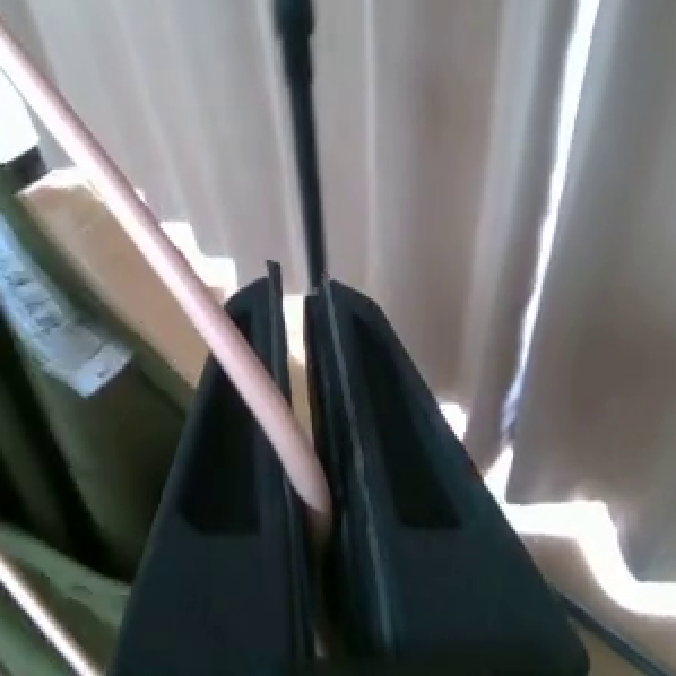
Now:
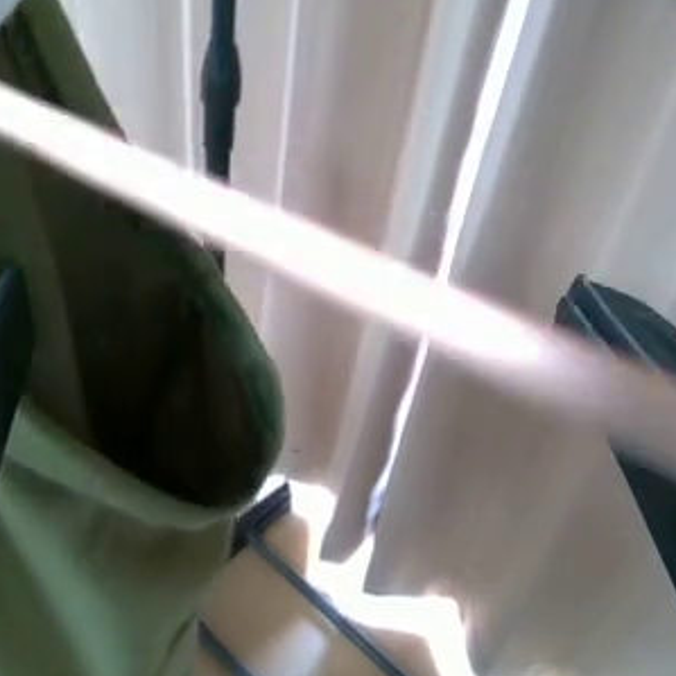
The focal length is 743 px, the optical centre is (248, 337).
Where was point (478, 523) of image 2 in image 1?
[620, 426]
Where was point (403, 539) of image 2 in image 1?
[542, 448]
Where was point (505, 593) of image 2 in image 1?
[656, 494]
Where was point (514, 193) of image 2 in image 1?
[625, 75]
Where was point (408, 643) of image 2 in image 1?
[558, 547]
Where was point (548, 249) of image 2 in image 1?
[669, 132]
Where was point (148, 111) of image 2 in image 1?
[230, 49]
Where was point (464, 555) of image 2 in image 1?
[608, 459]
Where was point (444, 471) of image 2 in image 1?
[578, 376]
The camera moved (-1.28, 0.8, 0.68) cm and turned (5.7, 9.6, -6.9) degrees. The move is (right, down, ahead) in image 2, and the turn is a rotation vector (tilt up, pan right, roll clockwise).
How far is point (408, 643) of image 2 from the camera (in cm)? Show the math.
In image 1: (558, 547)
Lens distortion: small
Corrected for the turn = (558, 547) rotated by (-5.7, -9.6, 6.9) degrees = (398, 645)
Parallax in x = 398 - 408 = -10 px
Pixels from centre = 398 - 248 = 150 px
Depth = (focal length * move right - pixels from centre * move ahead) / parallax = (743 * (-1.28) - 150 * 0.68) / (-10) = (-951.04 - 102) / (-10) = -1053.04 / (-10) = 105.3 cm
